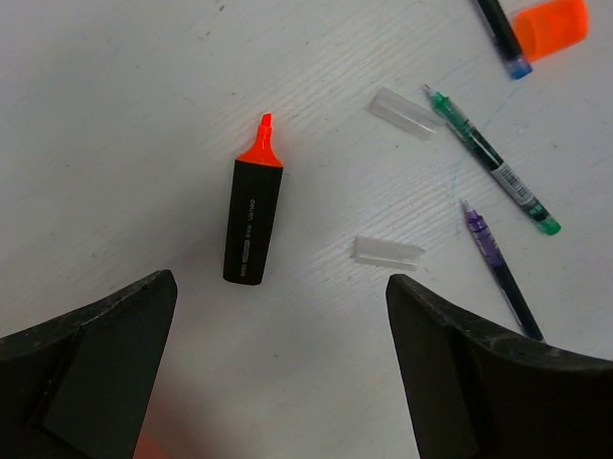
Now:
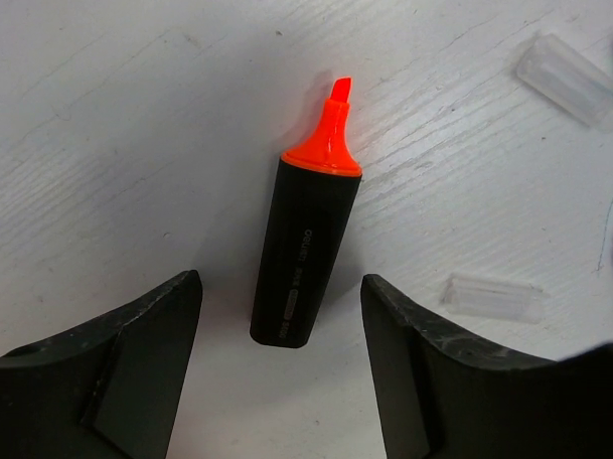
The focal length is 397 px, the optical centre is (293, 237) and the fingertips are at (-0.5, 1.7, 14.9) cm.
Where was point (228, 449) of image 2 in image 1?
[212, 378]
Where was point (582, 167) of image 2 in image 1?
[426, 164]
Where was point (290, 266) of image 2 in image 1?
[244, 224]
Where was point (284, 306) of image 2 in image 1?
[242, 253]
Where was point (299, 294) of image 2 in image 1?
[251, 243]
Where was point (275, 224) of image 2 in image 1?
[234, 198]
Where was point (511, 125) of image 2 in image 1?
[374, 139]
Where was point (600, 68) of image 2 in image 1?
[420, 105]
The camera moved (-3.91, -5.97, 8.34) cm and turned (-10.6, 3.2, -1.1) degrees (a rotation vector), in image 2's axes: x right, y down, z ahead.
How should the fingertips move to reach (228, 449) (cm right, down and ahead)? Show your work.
In image 1: (212, 378)
Lens distortion: small
With the camera's turn undone = (212, 378) rotated by (10.6, -3.2, 1.1) degrees = (191, 299)
Parallax in y = 299 − 449 = -150 px
Pixels from centre = 299 − 237 = 62 px
Depth = (focal length × move down − pixels from centre × move ahead) / parallax = (397 × (-5.97) − 62 × 8.34) / (-150) = (-2370.09 − 517.08) / (-150) = -2887.17 / (-150) = 19.2 cm
Right of the camera = (x − centre x) × depth / focal length = (228 − 293) × 19.2 / 397 = -3.1 cm
Down from the camera = (y − centre y) × depth / focal length = (449 − 237) × 19.2 / 397 = 10.3 cm
From the fingertips = (right, down, depth) − fingertips = (-3.1, 10.3, 19.2) − (-0.5, 1.7, 14.9) = (-2.6, 8.6, 4.3) cm
Between the fingers? no
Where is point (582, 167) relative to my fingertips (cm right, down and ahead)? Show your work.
In image 1: (426, 164)
Lens distortion: small
With the camera's turn undone = (426, 164) rotated by (10.6, -3.2, 1.1) degrees = (410, 89)
Parallax in x = 410 − 582 = -172 px
Pixels from centre = 410 − 293 = 117 px
Depth = (focal length × move right − pixels from centre × move ahead) / parallax = (397 × (-3.91) − 117 × 8.34) / (-172) = (-1552.27 − 975.78) / (-172) = -2528.05 / (-172) = 14.7 cm
Right of the camera ≈ 10.9 cm
Down from the camera ≈ -2.6 cm
From the fingertips = (right, down, depth) − fingertips = (10.9, -2.6, 14.7) − (-0.5, 1.7, 14.9) = (11.4, -4.3, -0.2) cm
Between the fingers? no
